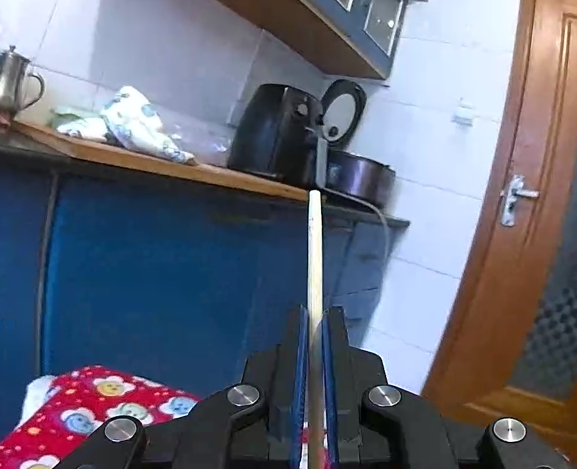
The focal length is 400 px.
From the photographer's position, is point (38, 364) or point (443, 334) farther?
point (443, 334)

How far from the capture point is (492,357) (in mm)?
1223

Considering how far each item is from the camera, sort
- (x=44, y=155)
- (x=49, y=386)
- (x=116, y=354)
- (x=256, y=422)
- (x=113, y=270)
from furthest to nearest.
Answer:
(x=116, y=354) > (x=113, y=270) > (x=44, y=155) > (x=49, y=386) > (x=256, y=422)

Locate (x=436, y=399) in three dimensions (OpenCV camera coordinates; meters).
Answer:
(0.536, 0.619, 1.319)

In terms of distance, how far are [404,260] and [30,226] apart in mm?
1282

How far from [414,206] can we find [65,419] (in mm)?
1364

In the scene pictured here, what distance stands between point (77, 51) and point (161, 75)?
0.908ft

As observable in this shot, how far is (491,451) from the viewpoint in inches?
2.40

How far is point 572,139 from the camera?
1084mm

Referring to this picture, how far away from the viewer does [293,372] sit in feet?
0.295

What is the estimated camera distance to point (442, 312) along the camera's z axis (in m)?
1.363

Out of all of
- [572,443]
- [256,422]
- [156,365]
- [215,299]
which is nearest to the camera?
[256,422]

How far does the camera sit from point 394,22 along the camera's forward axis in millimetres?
1397

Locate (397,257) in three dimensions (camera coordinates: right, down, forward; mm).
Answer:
(410, 88, 1466)

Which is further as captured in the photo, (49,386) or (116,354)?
(116,354)

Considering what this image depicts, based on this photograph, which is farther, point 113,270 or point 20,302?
point 113,270

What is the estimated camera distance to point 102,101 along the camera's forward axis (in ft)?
3.036

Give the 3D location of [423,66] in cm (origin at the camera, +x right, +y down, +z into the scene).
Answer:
(53.1, -66.7, 141.5)

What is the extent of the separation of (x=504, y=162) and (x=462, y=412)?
0.920 meters

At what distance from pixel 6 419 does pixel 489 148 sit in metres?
1.536

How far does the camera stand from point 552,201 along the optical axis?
1.127 meters

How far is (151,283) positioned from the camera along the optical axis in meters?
0.611

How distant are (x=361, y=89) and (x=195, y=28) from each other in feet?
2.251
